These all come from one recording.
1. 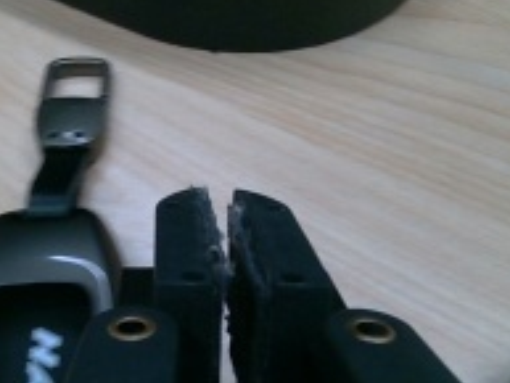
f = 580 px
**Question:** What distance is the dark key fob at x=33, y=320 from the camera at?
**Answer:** 11.6 cm

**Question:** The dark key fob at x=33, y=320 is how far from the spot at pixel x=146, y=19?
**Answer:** 11.2 cm

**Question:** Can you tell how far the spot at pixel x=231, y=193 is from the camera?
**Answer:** 15.9 cm

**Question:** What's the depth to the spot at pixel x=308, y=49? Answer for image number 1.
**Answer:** 20.0 cm

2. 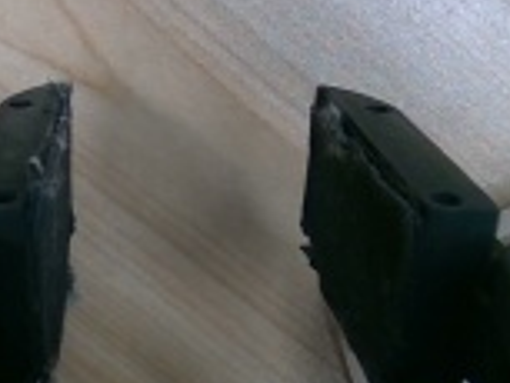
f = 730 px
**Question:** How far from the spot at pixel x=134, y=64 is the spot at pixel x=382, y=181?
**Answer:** 5.0 cm

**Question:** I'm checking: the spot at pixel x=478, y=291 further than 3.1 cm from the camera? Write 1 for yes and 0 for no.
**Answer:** 1

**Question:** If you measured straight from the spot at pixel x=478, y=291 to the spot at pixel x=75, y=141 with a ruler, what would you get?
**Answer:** 6.4 cm

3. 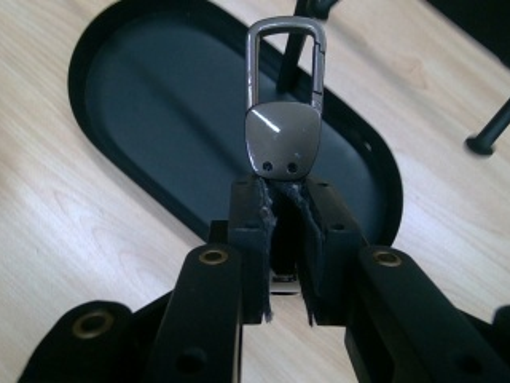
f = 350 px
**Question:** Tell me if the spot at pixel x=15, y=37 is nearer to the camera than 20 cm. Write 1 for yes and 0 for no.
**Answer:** 0

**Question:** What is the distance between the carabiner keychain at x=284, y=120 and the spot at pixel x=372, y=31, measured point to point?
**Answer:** 26.6 cm

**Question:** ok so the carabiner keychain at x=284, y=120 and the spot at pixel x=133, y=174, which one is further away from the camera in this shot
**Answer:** the spot at pixel x=133, y=174

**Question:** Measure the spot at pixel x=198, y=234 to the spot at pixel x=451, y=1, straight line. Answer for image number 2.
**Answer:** 5.7 cm

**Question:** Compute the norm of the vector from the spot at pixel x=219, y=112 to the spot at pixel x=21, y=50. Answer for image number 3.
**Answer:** 18.4 cm

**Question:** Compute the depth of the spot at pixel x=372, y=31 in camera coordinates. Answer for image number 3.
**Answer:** 31.7 cm

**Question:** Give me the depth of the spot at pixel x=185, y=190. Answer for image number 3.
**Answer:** 29.2 cm

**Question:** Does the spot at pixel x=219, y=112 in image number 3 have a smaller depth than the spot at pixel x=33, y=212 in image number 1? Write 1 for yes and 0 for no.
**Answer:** 0

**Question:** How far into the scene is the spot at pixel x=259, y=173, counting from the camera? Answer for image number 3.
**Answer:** 10.9 cm

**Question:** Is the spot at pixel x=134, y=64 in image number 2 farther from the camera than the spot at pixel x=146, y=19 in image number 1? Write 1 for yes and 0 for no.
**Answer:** 0

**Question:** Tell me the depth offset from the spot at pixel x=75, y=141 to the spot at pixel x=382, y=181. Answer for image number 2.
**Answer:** -3.2 cm

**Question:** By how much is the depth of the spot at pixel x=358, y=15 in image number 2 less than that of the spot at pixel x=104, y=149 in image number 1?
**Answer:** 4.4 cm

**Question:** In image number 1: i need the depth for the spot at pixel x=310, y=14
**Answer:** 18.9 cm

